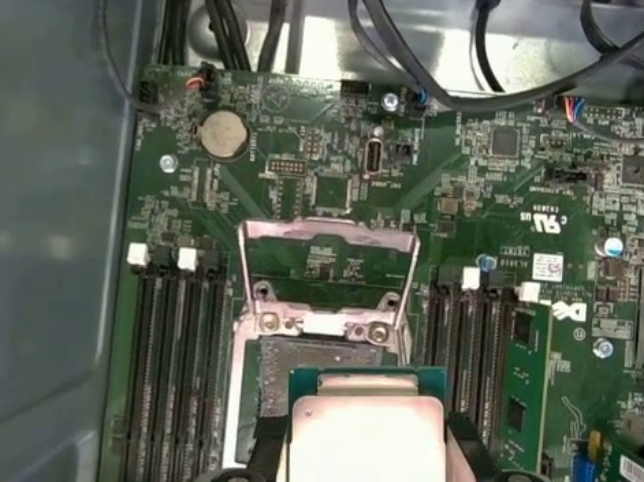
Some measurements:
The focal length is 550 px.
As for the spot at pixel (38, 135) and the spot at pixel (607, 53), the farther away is the spot at pixel (607, 53).
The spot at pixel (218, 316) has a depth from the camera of 23.4 cm.
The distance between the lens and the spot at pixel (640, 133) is 23.3 cm.
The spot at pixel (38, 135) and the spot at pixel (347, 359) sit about 14.3 cm from each other.
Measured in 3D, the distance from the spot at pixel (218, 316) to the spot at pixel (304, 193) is 6.4 cm.
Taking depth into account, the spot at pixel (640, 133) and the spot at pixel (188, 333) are 21.6 cm apart.
